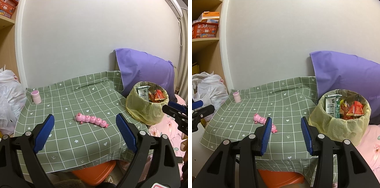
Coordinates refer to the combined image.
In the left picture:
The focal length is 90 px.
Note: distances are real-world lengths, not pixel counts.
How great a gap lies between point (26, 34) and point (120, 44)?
62.1cm

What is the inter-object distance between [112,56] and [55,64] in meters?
0.393

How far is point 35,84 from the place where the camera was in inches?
18.66

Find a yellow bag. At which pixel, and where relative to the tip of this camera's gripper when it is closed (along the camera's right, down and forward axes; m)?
(145, 107), offset (0.261, 0.029, 0.237)

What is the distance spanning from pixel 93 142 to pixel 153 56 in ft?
3.018

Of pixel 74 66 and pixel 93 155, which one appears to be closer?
pixel 93 155

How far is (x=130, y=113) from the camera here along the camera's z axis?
42.7 cm

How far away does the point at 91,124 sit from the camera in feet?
1.225

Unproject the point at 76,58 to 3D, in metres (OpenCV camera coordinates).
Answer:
(-0.103, -0.214, 0.505)

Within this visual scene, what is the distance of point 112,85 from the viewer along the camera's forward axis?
23.97 inches

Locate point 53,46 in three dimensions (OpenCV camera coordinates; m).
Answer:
(-0.220, -0.271, 0.412)

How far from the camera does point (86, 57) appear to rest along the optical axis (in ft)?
1.717

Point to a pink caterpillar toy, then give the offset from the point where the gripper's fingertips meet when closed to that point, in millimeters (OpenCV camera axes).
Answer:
(91,120), offset (5, 80, 241)

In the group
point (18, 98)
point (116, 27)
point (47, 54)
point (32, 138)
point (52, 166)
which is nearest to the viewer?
point (32, 138)

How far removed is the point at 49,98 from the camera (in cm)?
49.5

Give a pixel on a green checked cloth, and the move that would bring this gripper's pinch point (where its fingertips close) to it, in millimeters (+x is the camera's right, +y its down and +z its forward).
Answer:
[71, 101], offset (-115, 10, 370)

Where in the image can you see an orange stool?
(94,173)

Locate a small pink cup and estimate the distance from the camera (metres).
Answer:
[36, 96], 0.420 metres

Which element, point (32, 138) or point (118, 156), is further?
point (118, 156)

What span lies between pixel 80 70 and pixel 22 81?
0.370 meters

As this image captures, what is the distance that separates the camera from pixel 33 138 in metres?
0.060

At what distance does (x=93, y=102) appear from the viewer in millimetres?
516
